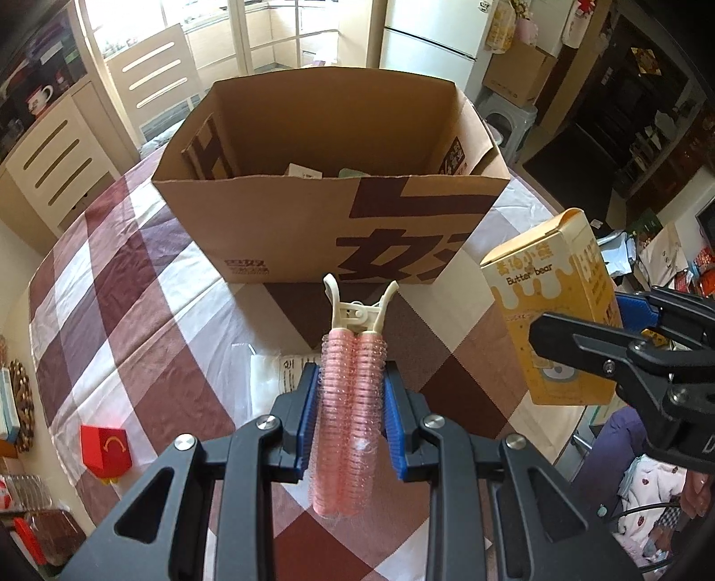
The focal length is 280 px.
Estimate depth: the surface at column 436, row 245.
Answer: 20.6 cm
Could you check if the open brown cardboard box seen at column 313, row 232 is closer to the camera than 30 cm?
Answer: yes
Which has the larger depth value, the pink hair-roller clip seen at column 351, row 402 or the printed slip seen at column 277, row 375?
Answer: the printed slip
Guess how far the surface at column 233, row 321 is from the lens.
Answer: 26.2 cm
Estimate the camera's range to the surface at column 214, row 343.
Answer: 25.2 cm
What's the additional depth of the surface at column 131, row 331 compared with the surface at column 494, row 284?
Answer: 14.0 cm
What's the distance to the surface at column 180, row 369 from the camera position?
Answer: 23.9 cm
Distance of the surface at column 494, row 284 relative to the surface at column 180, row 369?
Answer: 28.3 cm
